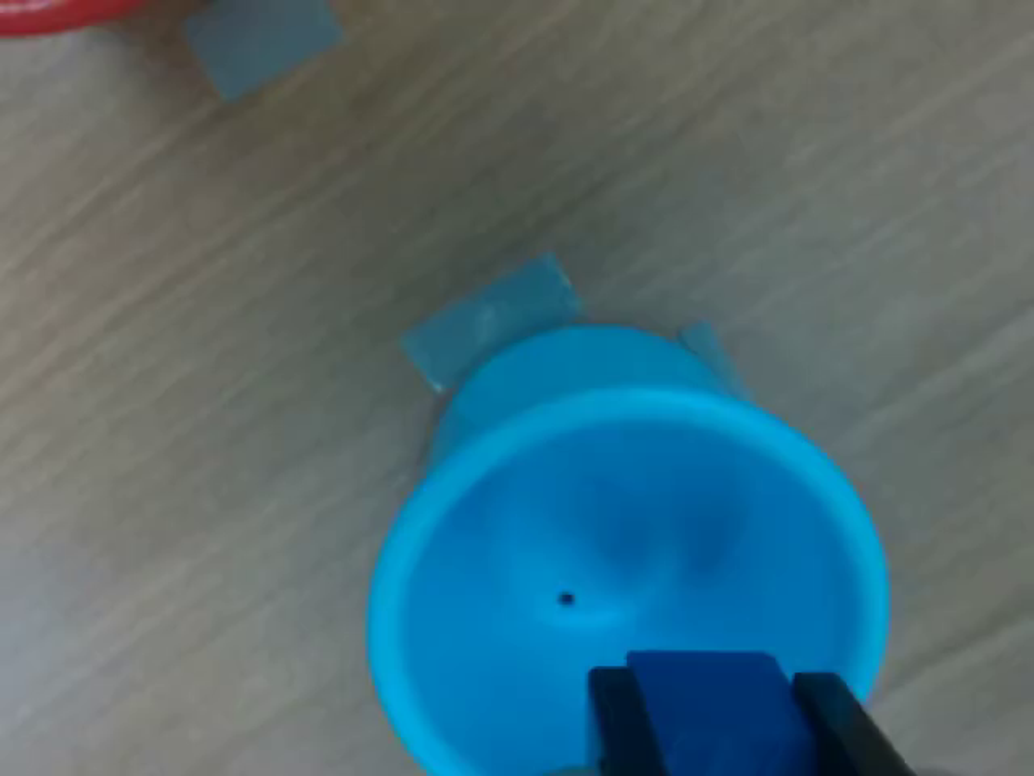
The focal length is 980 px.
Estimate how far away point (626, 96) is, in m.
0.229
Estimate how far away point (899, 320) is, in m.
0.250
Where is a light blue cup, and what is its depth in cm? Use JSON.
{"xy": [608, 508], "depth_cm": 25.8}
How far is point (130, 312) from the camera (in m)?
0.242
